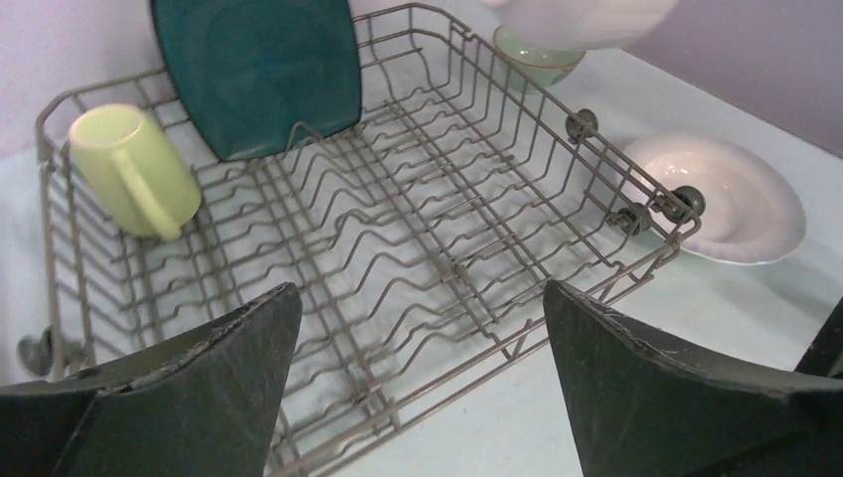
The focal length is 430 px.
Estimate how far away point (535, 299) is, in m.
0.396
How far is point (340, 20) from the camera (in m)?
0.426
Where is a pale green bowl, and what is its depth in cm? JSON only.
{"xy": [543, 64], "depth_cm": 58.3}
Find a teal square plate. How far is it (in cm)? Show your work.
Location: (261, 59)
Endpoints: (172, 80), (360, 80)
Size in pixels = 360 - 172 = 188 px
Physical size ~ 18.5 cm
Depth = focal length * physical size / size in pixels = 430 * 18.5 / 188 = 42.3 cm
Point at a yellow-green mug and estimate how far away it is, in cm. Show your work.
Location: (127, 159)
Endpoints: (93, 109), (178, 237)
Size in pixels = sqrt((178 - 93)**2 + (237 - 109)**2) = 154 px
Physical size ~ 12.8 cm
Depth = focal length * physical size / size in pixels = 430 * 12.8 / 154 = 35.7 cm
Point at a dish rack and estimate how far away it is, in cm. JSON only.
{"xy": [420, 214], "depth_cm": 44.4}
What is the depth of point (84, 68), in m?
0.487
